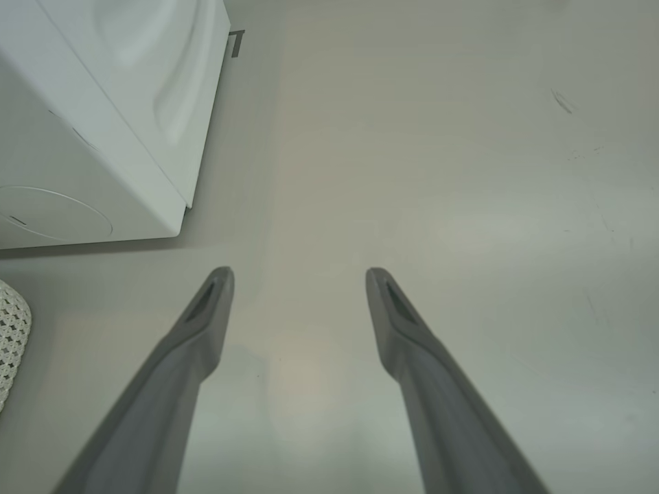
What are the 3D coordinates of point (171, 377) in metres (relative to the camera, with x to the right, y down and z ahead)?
(-0.034, 0.028, 0.067)

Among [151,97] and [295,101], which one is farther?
[295,101]

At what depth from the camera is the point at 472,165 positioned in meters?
0.448

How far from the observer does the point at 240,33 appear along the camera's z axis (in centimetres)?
68.6

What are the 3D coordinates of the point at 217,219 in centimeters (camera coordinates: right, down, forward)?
(-15.1, -3.8, 43.8)

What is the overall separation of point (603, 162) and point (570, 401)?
0.938 feet

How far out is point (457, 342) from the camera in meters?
0.334

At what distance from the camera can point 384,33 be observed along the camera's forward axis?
62.7cm

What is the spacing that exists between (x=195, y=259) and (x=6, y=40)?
0.265m

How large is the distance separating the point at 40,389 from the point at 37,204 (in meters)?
0.208

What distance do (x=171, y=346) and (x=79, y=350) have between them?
38.5 centimetres

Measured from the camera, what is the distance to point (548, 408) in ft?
0.977

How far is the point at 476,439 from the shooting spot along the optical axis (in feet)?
0.207

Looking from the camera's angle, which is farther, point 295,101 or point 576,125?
point 295,101

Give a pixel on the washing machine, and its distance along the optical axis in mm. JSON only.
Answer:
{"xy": [53, 136], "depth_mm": 241}

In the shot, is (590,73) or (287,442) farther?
(590,73)

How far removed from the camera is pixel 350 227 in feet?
1.358

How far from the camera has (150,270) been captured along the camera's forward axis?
1.314 feet
